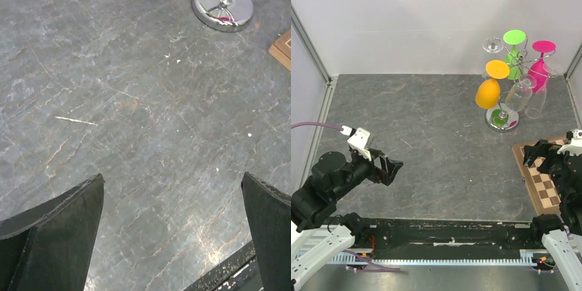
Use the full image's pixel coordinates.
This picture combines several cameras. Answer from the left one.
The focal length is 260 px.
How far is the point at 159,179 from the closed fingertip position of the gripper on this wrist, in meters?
0.282

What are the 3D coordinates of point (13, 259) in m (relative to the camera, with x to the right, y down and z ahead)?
(-0.033, 0.029, 0.070)

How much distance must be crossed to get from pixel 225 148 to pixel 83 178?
9.64 inches

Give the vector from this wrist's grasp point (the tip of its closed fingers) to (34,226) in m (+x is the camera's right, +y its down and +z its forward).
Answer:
(-0.048, 0.005, -0.067)

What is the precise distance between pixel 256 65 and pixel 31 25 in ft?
1.494

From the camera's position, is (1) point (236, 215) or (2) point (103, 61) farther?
(2) point (103, 61)

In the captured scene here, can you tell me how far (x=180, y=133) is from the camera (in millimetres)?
462

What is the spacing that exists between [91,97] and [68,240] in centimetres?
39.7

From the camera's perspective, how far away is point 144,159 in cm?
43.9

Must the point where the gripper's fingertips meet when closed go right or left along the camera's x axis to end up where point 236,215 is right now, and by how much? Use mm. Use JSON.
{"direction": "right", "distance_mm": 133}

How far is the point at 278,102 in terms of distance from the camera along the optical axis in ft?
1.655

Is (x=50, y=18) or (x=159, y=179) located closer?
(x=159, y=179)

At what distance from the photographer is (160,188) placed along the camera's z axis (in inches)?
16.61

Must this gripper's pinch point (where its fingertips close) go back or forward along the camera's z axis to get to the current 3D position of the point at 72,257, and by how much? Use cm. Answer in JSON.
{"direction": "back", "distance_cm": 4.3}

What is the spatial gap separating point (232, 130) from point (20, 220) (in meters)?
0.436

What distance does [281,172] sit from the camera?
0.446 m

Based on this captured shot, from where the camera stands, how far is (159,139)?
1.493ft

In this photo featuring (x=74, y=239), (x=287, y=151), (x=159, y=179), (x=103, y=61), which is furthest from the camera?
(x=103, y=61)

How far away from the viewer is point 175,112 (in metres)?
0.477

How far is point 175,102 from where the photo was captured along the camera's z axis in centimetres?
48.6

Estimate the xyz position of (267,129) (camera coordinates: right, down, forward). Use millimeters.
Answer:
(234, -31, 479)

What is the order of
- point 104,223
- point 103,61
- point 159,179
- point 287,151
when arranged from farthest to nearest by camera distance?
1. point 103,61
2. point 287,151
3. point 159,179
4. point 104,223

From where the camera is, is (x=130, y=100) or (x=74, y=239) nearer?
(x=74, y=239)

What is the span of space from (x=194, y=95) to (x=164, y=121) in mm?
84

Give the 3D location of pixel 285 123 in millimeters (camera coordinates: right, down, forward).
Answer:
(275, -44, 487)

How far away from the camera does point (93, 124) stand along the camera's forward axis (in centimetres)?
45.7

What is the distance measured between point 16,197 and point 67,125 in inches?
5.26
